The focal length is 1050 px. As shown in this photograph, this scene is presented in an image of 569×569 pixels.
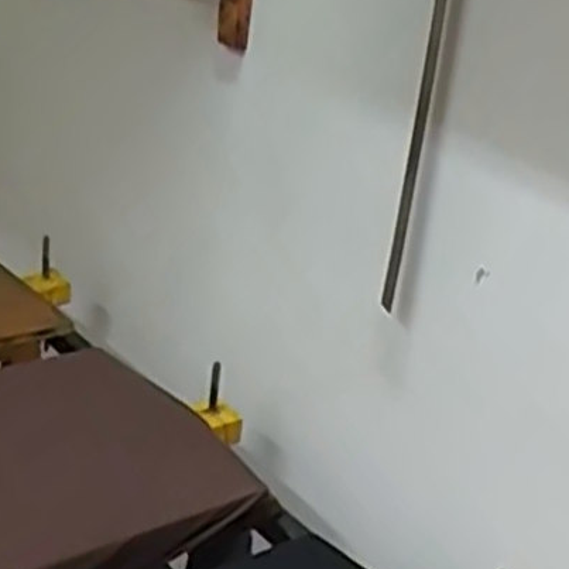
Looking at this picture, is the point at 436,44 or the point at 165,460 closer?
the point at 436,44

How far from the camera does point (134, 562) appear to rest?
1.129 m

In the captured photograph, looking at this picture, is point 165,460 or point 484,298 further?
point 165,460

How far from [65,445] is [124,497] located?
11.8cm

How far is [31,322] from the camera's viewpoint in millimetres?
1598

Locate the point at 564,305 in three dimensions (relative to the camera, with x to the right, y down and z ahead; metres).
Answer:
(0.308, 0.024, 1.187)

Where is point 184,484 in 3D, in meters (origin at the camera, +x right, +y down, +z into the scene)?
(-0.136, 0.273, 1.414)

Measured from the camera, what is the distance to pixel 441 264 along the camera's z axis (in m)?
1.246

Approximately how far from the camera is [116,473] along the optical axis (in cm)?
138.7

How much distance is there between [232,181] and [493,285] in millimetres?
566

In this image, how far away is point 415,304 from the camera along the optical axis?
129.6 centimetres

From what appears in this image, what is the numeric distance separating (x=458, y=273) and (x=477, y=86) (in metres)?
0.213

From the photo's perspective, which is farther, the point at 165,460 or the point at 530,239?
the point at 165,460

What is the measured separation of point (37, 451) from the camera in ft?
4.347

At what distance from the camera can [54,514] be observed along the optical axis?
1.361 meters

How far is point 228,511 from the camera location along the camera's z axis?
1.206 m

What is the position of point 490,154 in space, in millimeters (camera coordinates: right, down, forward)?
(226, -143, 1179)

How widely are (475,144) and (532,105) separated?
0.074 meters

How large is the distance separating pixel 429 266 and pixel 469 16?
28.7cm

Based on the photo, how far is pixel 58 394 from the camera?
135.4 cm

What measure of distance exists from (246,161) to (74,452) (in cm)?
53.3
